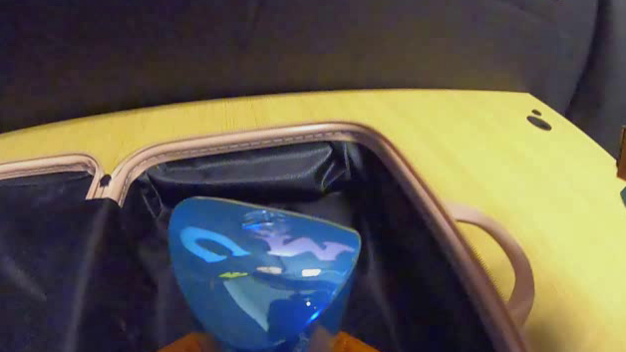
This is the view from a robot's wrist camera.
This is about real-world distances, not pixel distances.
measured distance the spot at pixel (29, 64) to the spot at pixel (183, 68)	231 mm
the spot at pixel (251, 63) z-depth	417 mm
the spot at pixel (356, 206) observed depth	295 mm
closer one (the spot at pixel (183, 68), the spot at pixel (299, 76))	the spot at pixel (183, 68)
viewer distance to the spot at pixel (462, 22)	423 mm
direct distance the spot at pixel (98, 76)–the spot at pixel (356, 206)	387 mm
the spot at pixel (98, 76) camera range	353 mm
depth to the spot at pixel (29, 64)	281 mm
